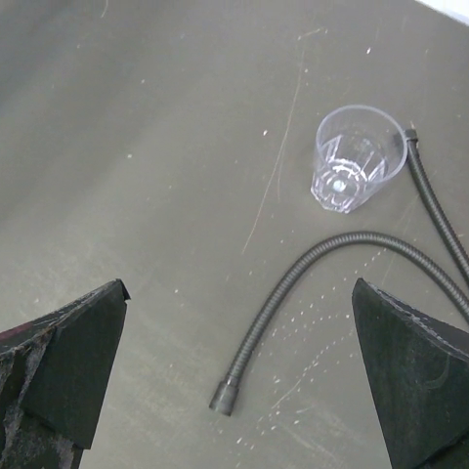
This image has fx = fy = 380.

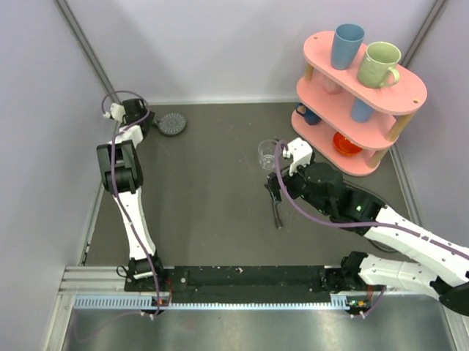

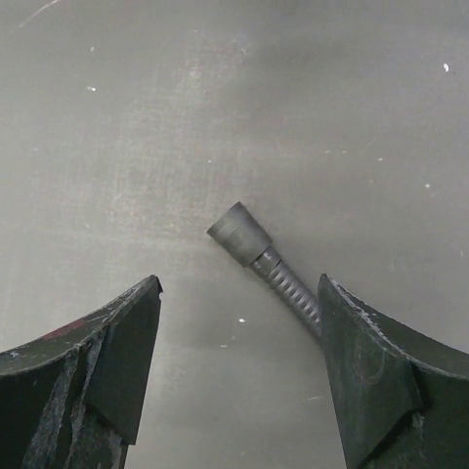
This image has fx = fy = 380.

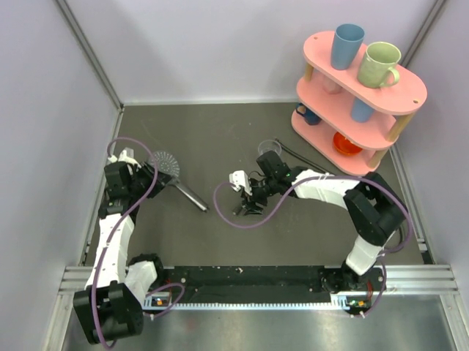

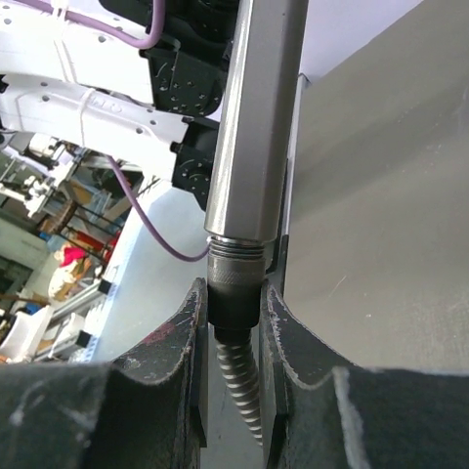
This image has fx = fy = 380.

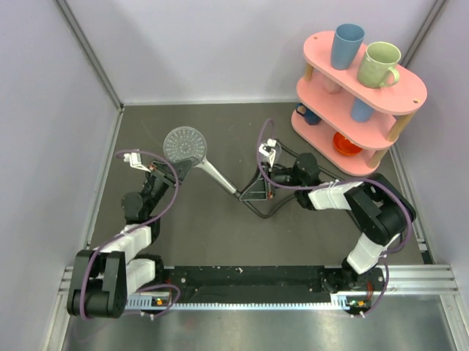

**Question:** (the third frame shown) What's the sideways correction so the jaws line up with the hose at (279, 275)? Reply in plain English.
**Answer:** It's 1.8 centimeters to the right.

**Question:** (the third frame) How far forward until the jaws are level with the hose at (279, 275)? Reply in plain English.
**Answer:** Around 2.6 centimeters to go.

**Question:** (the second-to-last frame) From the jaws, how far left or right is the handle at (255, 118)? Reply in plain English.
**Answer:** Estimate: 0.6 centimeters to the right.

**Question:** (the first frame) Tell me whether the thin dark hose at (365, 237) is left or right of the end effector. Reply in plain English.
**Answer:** Right for the thin dark hose at (365, 237).

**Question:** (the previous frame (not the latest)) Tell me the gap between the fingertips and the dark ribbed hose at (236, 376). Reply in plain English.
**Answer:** It's 3.2 centimeters.

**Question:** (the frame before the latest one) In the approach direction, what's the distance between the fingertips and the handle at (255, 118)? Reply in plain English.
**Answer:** Roughly 3.4 centimeters.

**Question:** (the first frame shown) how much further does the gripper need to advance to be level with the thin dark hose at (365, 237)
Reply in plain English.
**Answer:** Roughly 18.1 centimeters ahead of the tips.

